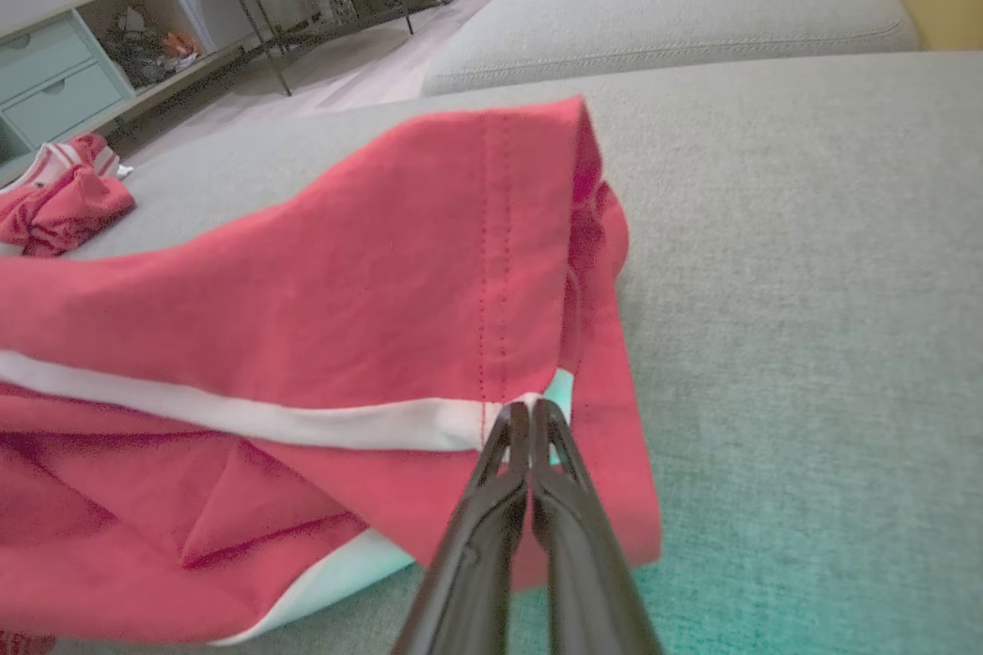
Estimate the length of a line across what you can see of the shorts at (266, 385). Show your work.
Physical size ≈ 10.8 cm
Edges: (242, 218), (299, 615)
Size in pixels = √((299 - 242)² + (615 - 218)²) = 401 px
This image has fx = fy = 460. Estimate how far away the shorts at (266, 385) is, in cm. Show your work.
Distance = focal length · physical size / size in pixels = 460 · 10.8 / 401 = 12.4 cm
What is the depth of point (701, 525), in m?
0.12
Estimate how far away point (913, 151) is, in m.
0.19
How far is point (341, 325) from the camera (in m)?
0.12
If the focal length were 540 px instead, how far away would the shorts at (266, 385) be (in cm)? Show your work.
Distance = focal length · physical size / size in pixels = 540 · 10.8 / 401 = 14.5 cm
